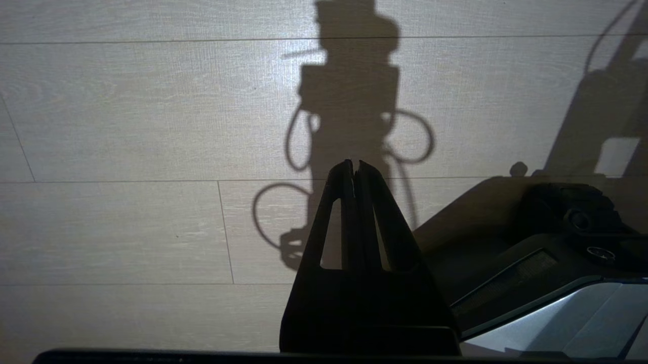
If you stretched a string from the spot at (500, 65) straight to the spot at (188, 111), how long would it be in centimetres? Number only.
43.4
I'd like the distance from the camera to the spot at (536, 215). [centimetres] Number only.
45.8
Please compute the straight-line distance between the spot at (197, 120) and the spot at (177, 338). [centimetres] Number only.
44.0
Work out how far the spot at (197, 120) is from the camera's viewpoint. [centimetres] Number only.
46.8
